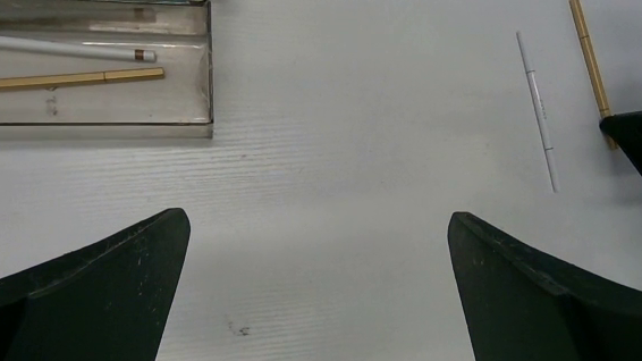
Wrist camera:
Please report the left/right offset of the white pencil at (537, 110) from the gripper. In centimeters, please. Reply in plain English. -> Approximately 19.1 centimetres right.
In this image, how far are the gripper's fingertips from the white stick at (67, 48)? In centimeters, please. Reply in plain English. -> Around 26.4 centimetres, I'd say.
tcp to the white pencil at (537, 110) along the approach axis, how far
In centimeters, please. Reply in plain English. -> Around 21.9 centimetres to go.
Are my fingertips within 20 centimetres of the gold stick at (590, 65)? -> no
